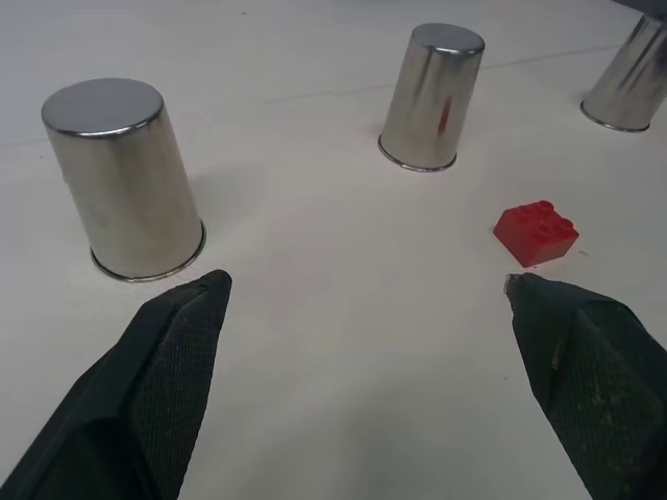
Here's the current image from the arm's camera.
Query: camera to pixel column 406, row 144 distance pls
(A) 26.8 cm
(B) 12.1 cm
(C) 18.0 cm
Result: (A)
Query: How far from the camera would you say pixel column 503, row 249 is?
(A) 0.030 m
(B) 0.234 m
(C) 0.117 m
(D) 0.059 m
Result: (B)
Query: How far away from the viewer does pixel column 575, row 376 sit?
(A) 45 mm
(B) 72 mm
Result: (B)
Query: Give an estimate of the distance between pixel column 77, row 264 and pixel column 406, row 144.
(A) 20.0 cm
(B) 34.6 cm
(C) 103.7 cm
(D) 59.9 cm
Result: (A)
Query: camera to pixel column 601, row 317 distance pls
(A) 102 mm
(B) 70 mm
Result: (B)
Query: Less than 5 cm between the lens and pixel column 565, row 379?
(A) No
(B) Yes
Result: (A)
